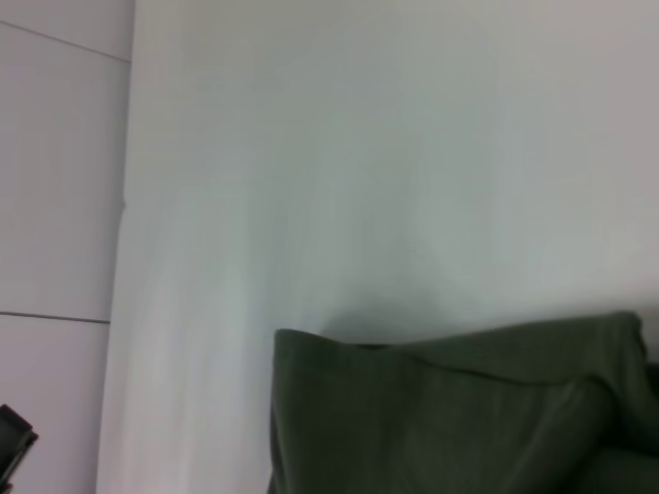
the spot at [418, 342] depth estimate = 29.4 cm
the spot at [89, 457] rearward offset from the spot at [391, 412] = 51.0 cm
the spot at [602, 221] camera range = 23.7 cm
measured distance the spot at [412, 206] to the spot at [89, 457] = 65.3 cm
